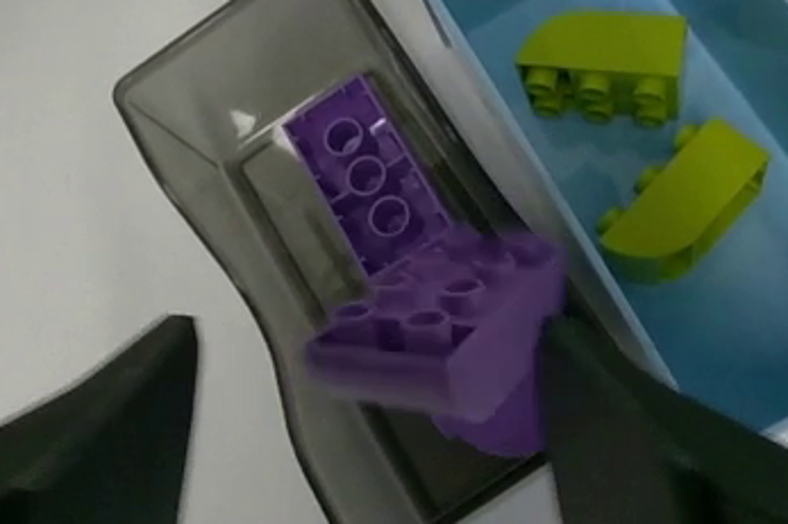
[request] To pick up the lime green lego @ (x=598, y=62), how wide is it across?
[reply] 0.032 m
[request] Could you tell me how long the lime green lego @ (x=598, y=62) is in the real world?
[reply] 0.047 m
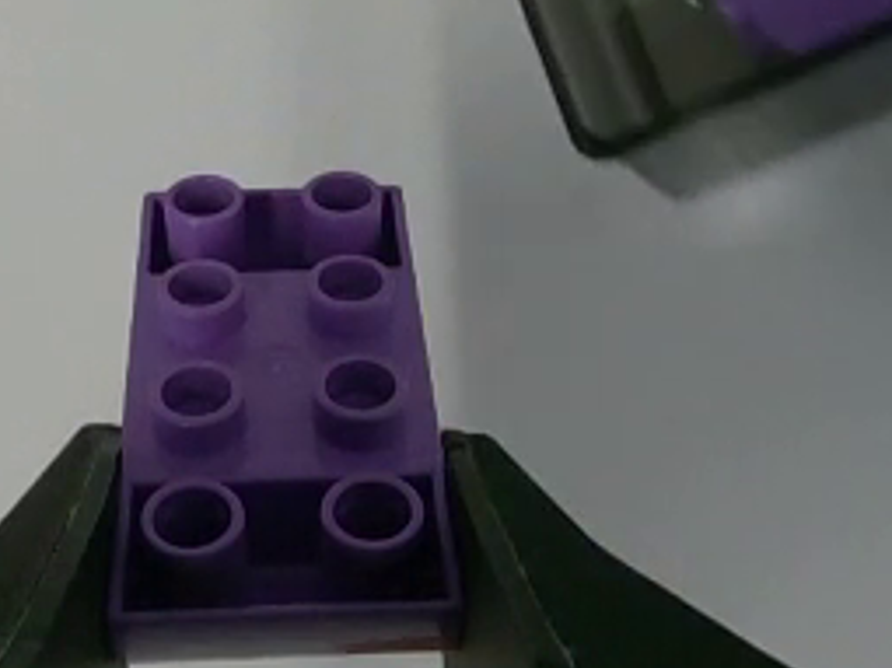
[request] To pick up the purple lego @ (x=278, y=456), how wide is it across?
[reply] 0.031 m
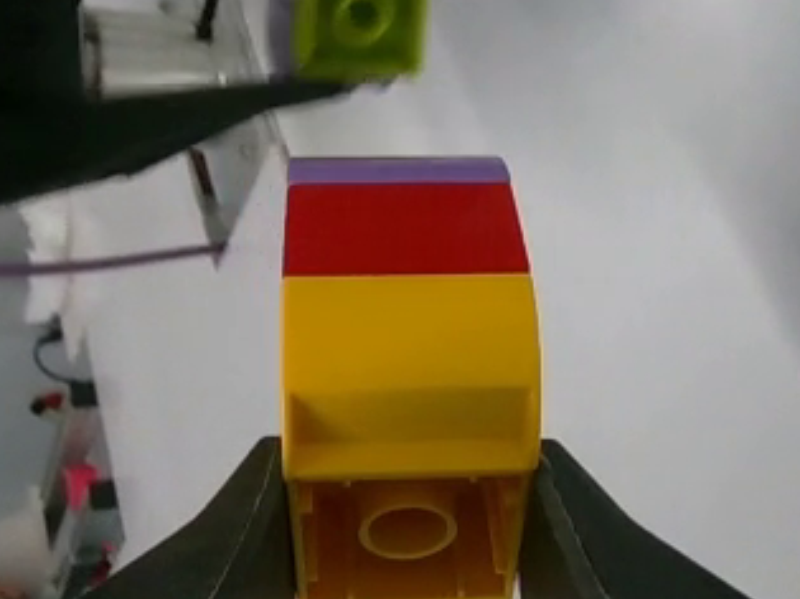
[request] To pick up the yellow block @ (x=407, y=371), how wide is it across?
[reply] 0.031 m
